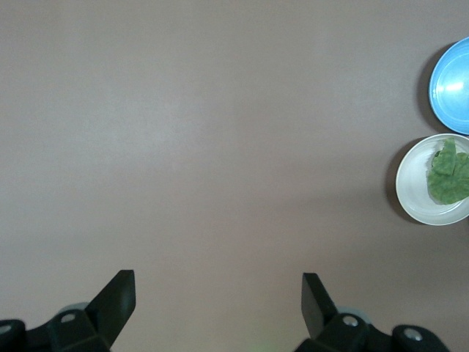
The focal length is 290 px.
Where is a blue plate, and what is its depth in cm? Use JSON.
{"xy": [448, 91], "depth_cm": 59.1}
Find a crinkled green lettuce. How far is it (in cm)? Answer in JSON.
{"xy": [448, 175], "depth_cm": 60.1}
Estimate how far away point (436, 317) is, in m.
0.67
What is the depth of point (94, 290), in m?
0.68
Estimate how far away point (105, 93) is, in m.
0.61
